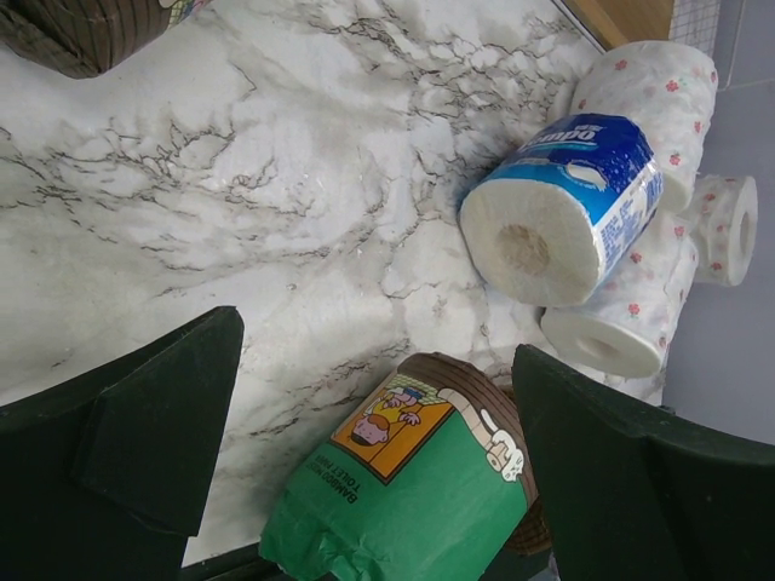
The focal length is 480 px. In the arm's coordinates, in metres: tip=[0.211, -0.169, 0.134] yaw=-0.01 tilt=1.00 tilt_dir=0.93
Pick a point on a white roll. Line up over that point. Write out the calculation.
White roll: pixel (660, 84)
Going straight down, the gripper lands at: (214, 311)
Gap right in the image ≈ 0.325 m
Gap up in the image ≈ 0.154 m
Image right, in the arm's axes = (cos(yaw), sin(yaw)) = (cos(-0.01), sin(-0.01)) = (1.000, -0.010)
Image up, in the arm's axes = (-sin(yaw), cos(yaw)) = (0.010, 1.000)
Move = gap right × image right + gap up × image up = 0.325 × (1.000, -0.010) + 0.154 × (0.010, 1.000) = (0.327, 0.151) m
Target = tip + move = (0.211, -0.169) + (0.327, 0.151) = (0.538, -0.018) m
Length of the move = √(0.327² + 0.151²) = 0.360 m
Lined up before moving (within 0.02 m)? 0.360 ≥ 0.02, so no
